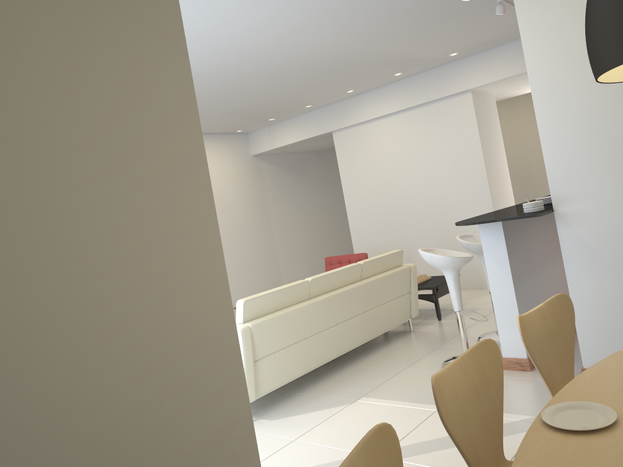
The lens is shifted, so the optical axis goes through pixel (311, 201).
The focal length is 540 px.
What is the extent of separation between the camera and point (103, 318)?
1.65 m

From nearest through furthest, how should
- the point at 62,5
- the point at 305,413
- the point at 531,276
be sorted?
the point at 62,5 < the point at 305,413 < the point at 531,276

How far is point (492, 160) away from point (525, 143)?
3.22 meters

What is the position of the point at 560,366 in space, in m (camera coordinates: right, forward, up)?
(1.11, 2.41, -0.74)

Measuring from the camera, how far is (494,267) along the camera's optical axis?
4.21 metres

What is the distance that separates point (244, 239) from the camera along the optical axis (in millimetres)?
9791

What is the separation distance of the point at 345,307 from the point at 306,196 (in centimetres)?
637

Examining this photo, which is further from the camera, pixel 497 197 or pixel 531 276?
pixel 497 197

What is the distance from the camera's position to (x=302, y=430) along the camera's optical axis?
375 cm

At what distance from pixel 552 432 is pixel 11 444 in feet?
4.93

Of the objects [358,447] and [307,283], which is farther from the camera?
[307,283]

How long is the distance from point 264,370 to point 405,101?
5.03 metres

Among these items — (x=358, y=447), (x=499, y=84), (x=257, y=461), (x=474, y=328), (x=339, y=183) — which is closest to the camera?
(x=358, y=447)

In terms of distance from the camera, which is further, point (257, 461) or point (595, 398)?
point (257, 461)

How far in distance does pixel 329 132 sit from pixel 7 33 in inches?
298

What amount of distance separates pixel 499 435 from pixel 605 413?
42 centimetres

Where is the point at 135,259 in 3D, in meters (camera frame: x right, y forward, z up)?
(-0.57, 1.76, -0.19)

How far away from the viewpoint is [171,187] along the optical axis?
6.23ft

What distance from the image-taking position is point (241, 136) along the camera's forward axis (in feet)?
33.2

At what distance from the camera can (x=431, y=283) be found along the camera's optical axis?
6310 millimetres

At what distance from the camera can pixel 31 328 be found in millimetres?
1492

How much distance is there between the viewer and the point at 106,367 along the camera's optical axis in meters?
1.63

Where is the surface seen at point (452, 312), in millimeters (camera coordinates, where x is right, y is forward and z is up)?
(1703, 6512, -1337)
